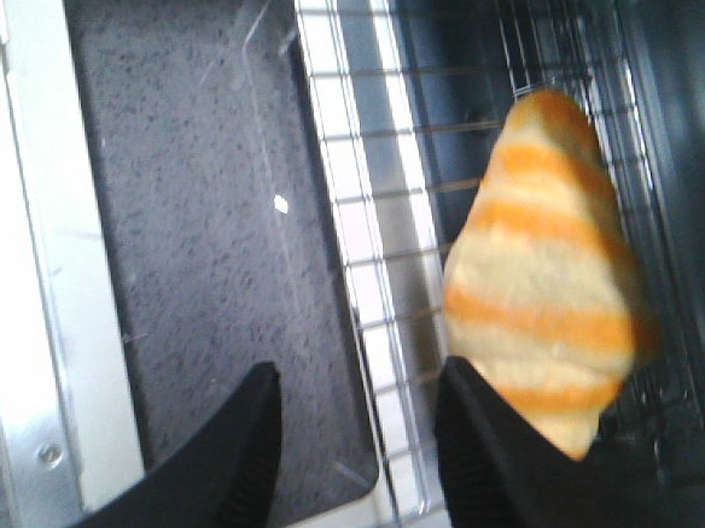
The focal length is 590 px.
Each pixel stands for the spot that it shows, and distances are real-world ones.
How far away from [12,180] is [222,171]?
0.279ft

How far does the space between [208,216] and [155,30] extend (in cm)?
8.3

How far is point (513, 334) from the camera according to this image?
0.625ft

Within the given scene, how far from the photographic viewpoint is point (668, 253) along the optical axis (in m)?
0.35

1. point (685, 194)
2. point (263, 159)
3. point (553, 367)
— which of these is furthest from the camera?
point (685, 194)

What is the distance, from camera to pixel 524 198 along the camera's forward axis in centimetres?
20.8

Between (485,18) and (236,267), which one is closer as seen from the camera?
(236,267)

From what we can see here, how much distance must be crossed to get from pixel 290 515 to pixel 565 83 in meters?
0.26

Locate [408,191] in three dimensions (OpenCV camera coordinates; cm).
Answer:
(2.5, -3.3, 26.1)

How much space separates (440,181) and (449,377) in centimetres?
17.6

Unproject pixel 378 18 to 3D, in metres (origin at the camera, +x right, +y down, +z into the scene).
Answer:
(0.012, -0.112, 0.266)

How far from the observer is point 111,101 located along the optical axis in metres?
0.24

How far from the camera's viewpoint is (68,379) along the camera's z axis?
0.665ft

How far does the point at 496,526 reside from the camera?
0.09 meters

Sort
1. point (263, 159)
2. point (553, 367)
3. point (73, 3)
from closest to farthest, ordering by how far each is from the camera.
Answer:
point (553, 367)
point (73, 3)
point (263, 159)

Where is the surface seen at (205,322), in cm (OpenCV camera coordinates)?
(-6.2, 2.5, 25.4)

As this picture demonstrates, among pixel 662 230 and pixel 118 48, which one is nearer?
pixel 118 48

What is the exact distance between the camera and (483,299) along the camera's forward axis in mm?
194

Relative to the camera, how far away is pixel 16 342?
0.649ft

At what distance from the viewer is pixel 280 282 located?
272 millimetres

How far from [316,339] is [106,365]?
0.10 metres

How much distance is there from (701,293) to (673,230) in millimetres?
40

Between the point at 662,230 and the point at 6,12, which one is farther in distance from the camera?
the point at 662,230
